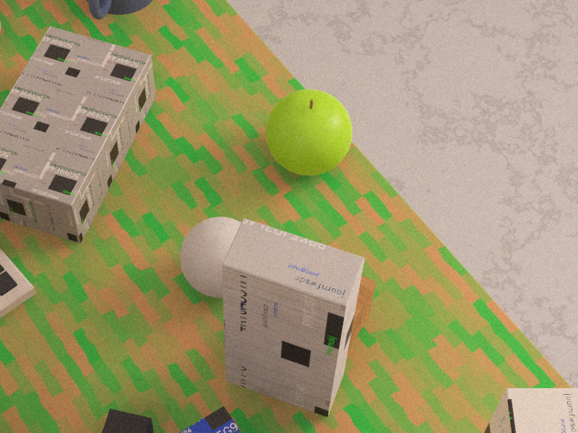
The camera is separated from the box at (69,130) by 95 cm.
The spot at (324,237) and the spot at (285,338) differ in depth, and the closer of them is the spot at (285,338).
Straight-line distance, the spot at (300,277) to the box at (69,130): 31 cm.
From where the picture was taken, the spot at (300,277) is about 74 cm away.
